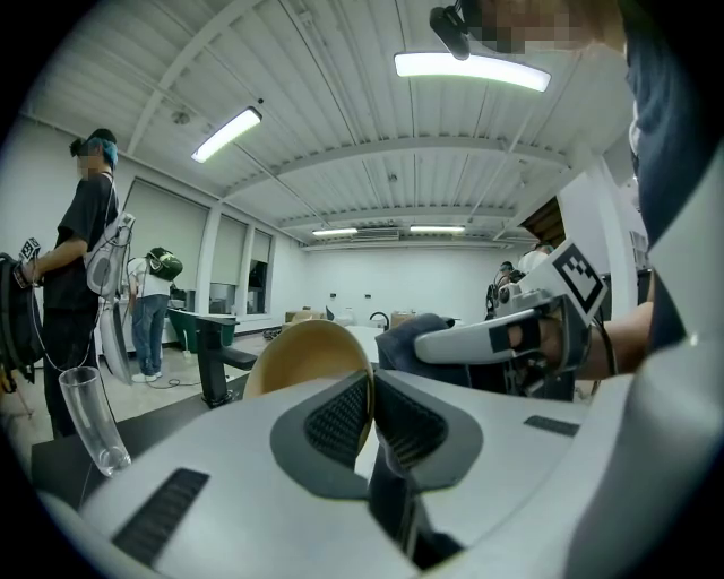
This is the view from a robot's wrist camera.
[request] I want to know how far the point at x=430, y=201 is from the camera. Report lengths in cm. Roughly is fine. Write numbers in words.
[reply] Three hundred twelve centimetres
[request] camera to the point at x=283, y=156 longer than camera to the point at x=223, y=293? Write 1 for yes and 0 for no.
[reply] 0
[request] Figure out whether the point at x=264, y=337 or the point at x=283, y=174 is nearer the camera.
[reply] The point at x=283, y=174
